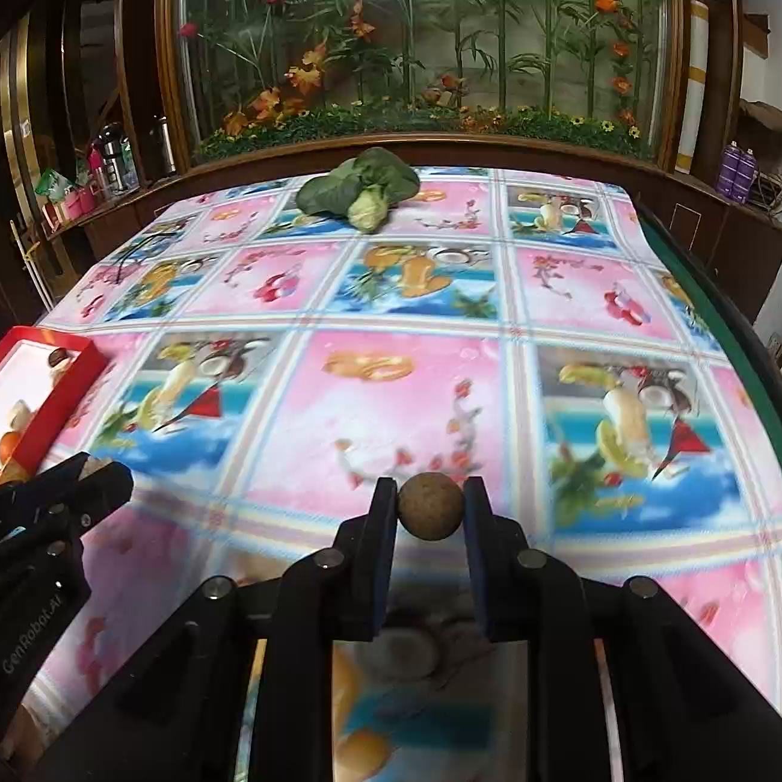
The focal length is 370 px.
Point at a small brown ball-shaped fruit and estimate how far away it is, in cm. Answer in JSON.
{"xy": [431, 507], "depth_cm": 10.2}
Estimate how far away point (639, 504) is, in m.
0.15
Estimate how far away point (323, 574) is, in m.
0.07
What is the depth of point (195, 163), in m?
1.05
